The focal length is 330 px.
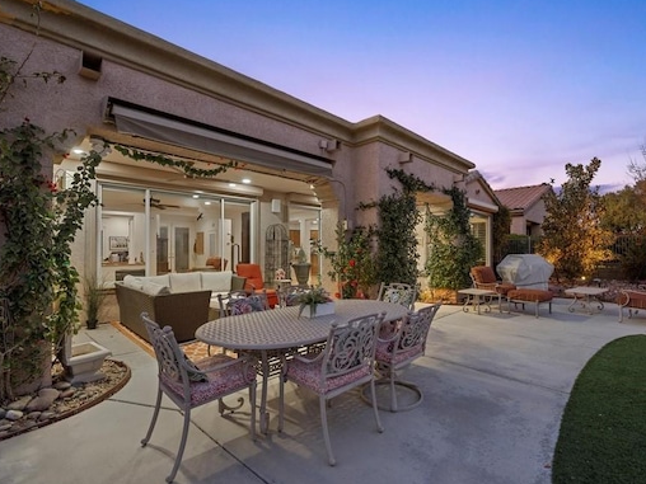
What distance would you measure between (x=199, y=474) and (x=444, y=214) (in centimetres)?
897

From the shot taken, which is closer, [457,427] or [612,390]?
[457,427]

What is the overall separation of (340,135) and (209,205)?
474cm

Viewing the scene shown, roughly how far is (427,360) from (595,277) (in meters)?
11.2

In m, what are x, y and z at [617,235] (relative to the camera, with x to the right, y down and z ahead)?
(10.99, -0.24, 11.38)

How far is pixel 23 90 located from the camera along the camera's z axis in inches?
145

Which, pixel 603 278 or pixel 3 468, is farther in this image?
pixel 603 278

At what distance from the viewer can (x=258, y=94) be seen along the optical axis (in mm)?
5498

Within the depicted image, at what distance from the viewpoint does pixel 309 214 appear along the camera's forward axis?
12.2 m

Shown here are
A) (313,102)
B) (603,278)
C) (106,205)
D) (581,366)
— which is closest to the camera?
(581,366)

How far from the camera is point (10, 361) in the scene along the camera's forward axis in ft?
11.6

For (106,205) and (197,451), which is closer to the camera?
(197,451)

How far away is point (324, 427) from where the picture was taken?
2.55 meters

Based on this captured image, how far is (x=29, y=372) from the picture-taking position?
3693 mm

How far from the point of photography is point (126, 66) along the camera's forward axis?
4332 millimetres

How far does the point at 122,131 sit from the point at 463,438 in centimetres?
477

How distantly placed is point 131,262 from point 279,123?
540 cm

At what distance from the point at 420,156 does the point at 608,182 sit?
8603mm

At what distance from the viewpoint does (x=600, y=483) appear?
211cm

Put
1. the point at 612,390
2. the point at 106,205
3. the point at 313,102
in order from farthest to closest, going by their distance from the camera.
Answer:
the point at 106,205 > the point at 313,102 > the point at 612,390

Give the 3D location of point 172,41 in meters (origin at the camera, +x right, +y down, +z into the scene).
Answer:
(-2.00, -2.70, 4.57)

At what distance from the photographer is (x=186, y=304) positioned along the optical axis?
18.5 ft

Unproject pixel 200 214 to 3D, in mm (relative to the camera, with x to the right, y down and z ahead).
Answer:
(-3514, -816, 9818)
